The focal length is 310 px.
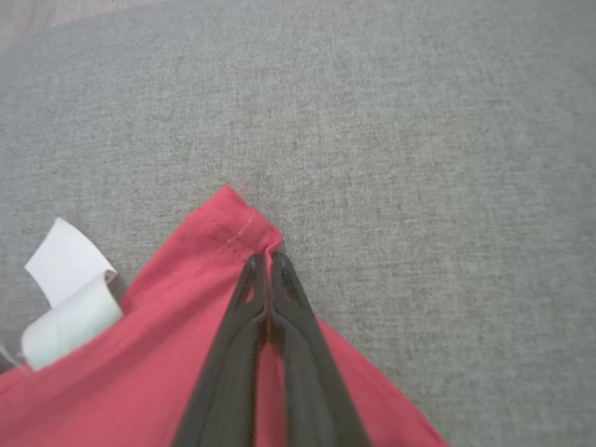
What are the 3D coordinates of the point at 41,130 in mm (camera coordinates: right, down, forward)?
(-127, -47, 139)

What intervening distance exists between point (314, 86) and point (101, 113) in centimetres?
10.2

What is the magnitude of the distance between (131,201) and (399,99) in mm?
121

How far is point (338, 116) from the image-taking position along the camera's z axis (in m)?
0.130

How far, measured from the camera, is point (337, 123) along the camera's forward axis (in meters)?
0.129

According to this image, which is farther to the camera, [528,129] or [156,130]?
[156,130]

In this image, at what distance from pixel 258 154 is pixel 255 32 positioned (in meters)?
0.067

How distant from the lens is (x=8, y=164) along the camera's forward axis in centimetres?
13.7

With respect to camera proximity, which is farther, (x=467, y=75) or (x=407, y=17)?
(x=407, y=17)

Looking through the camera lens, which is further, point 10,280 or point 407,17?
point 407,17

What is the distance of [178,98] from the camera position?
14.0 cm

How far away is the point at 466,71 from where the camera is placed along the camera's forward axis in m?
0.125

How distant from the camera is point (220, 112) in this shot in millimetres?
137

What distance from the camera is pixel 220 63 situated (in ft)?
0.475

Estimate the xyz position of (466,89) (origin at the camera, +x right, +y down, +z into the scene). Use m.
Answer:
(0.064, -0.051, 0.123)

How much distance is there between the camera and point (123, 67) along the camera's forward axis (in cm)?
14.9

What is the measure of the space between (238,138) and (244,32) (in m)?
0.059

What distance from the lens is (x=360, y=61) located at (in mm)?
137

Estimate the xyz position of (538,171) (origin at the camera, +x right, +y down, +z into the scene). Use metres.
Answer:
(0.084, -0.018, 0.114)

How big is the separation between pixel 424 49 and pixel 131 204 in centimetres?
14.1

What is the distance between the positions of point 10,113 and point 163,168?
98mm
